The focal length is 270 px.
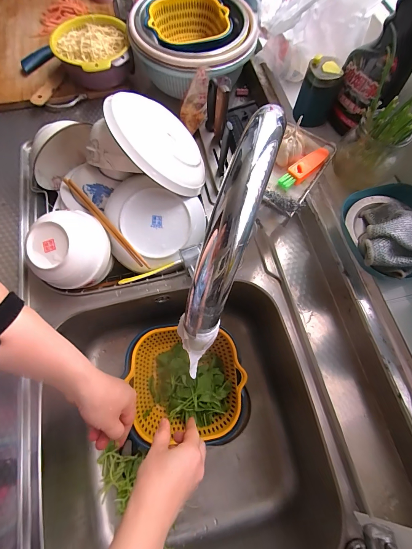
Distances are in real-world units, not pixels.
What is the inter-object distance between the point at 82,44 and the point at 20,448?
72.1 cm

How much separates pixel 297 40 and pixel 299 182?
0.758 ft

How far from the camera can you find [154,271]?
0.46 meters

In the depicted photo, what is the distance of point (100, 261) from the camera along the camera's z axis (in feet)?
1.40

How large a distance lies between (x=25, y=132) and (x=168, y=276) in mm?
466

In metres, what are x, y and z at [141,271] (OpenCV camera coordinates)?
(-0.112, -0.006, 0.469)

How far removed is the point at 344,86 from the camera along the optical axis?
0.44 metres

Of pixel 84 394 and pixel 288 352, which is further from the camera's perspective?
pixel 288 352

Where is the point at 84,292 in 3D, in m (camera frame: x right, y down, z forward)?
(-0.200, 0.030, 0.451)

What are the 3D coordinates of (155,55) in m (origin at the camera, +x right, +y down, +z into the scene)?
(-0.095, -0.409, 0.508)

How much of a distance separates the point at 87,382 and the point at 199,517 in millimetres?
376

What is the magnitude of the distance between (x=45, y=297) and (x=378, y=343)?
51.7cm

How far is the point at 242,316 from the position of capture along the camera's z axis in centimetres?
60.4

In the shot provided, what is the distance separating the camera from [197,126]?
575 millimetres

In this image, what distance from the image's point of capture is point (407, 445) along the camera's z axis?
0.36m

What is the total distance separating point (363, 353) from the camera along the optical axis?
0.40 meters

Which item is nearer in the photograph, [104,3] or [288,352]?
[288,352]

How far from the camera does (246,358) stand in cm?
61.4

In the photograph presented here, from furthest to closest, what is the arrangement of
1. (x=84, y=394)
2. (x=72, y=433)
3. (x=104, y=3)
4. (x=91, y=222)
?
1. (x=104, y=3)
2. (x=72, y=433)
3. (x=91, y=222)
4. (x=84, y=394)

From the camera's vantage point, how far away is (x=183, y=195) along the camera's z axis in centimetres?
44.8

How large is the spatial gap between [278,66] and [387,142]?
0.30m

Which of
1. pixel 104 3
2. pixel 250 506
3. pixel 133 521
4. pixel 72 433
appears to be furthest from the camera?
pixel 104 3

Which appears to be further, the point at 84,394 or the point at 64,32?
the point at 64,32
